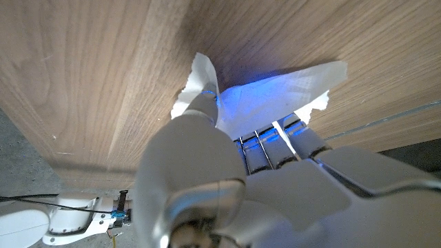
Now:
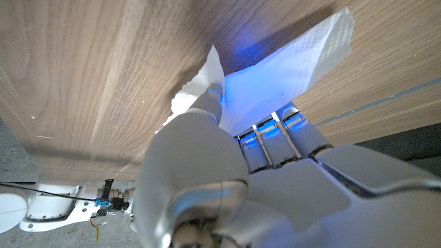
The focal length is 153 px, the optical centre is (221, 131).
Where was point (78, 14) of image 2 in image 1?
[95, 40]
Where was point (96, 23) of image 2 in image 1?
[112, 47]
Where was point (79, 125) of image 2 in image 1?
[97, 142]
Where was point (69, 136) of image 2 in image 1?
[88, 152]
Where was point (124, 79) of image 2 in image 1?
[140, 99]
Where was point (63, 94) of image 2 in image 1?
[81, 116]
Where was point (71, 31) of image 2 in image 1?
[88, 57]
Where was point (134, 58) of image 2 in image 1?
[151, 79]
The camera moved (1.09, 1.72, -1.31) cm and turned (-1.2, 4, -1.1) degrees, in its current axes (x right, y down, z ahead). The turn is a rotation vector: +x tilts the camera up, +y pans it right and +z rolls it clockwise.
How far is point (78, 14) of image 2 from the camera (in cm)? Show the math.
Same point in image 1: (95, 40)
Lens distortion: small, but non-square pixels can throw off triangulation
Depth ≈ 11.5 cm
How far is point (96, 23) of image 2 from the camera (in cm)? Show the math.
Same point in image 1: (112, 47)
Lens distortion: small, but non-square pixels can throw off triangulation
Depth ≈ 12.2 cm
